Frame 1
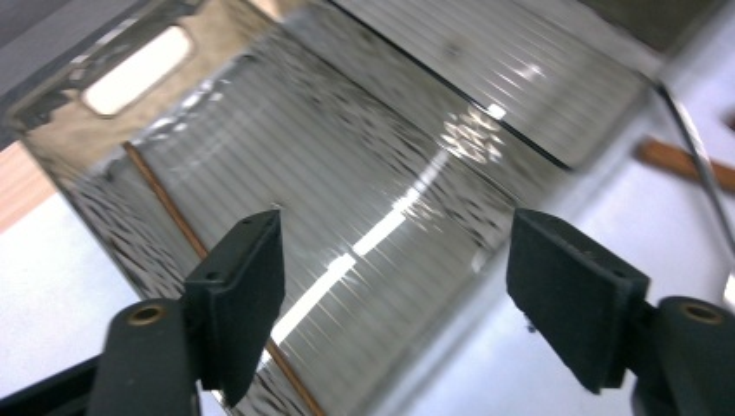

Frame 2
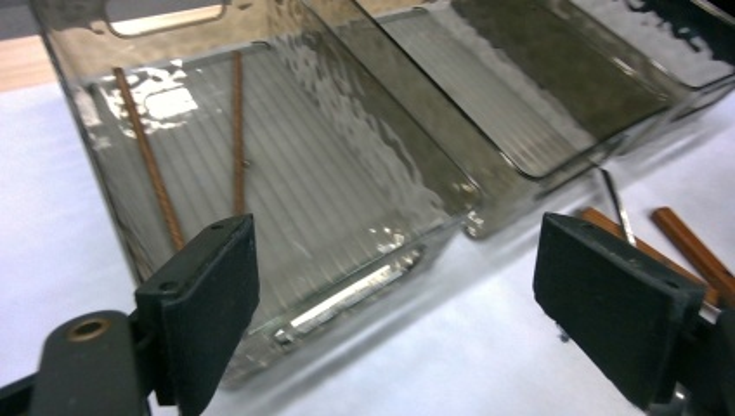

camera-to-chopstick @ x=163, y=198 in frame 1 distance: 0.270 m
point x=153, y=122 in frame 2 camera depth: 0.276 m
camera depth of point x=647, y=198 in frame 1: 0.246 m
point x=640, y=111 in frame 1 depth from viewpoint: 0.269 m
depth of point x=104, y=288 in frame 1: 0.256 m
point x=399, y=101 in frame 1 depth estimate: 0.270 m
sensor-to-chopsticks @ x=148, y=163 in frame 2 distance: 0.250 m
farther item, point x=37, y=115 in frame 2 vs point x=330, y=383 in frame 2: Point x=37, y=115 in frame 2
